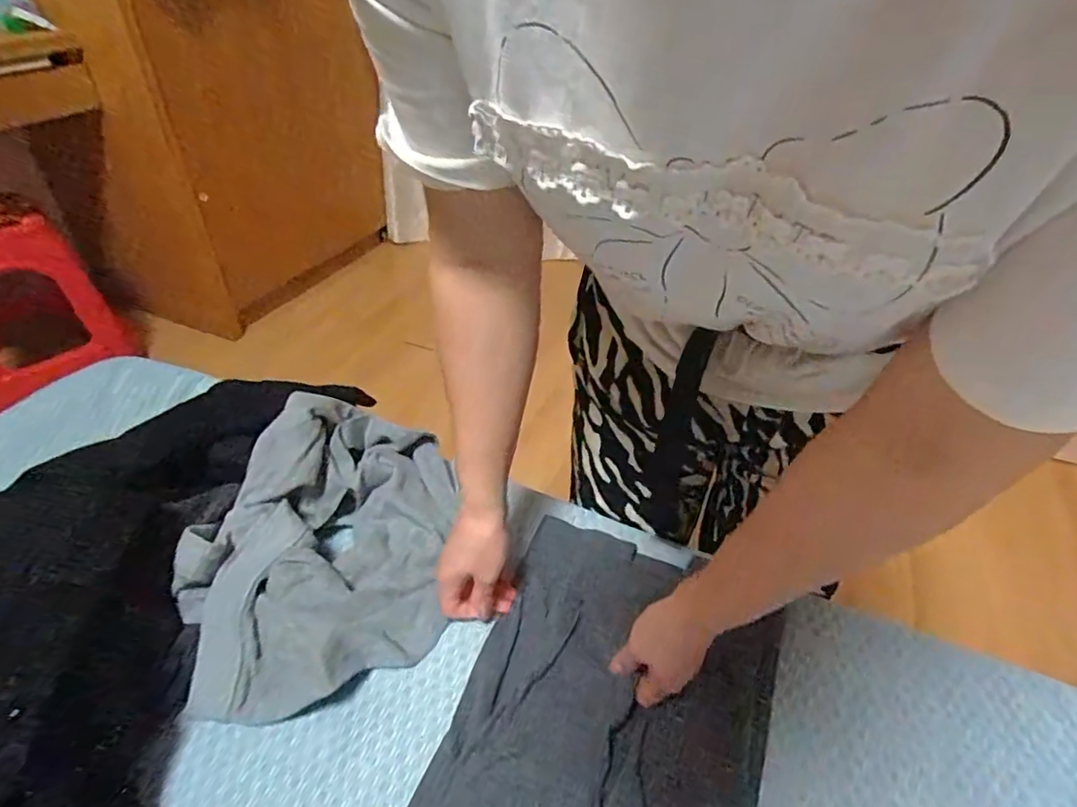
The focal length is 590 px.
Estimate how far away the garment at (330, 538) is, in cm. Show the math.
Edges: (298, 392), (298, 715)
Real size ≈ 30.6 cm
Apparent size = 715 - 392 = 323 px
Distance from the camera = focal length * real size / apparent size = 590 * 30.6 / 323 = 55.9 cm
